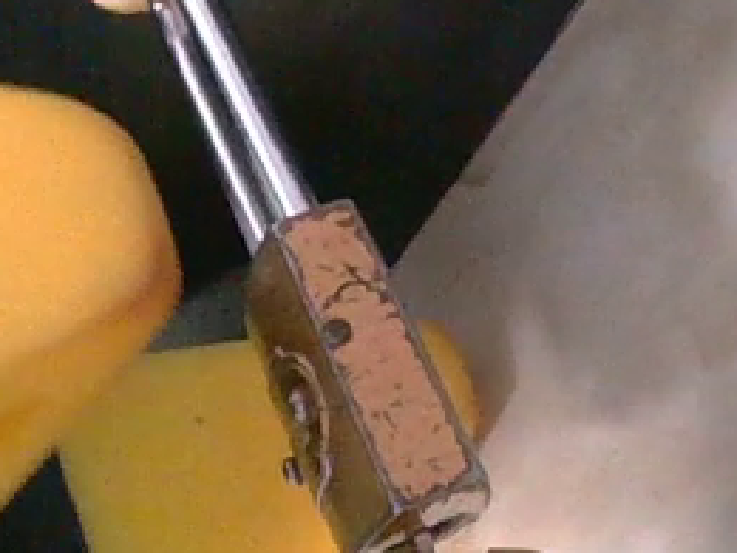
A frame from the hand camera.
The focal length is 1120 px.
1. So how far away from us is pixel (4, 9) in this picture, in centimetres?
12.8 centimetres
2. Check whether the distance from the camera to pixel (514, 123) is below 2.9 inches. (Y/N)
N
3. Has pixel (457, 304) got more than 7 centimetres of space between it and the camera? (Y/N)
Y
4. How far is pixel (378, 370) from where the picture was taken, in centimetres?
9.2 centimetres
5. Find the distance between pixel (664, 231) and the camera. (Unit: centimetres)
12.4 centimetres
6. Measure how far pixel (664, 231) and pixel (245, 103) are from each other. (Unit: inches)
2.0 inches
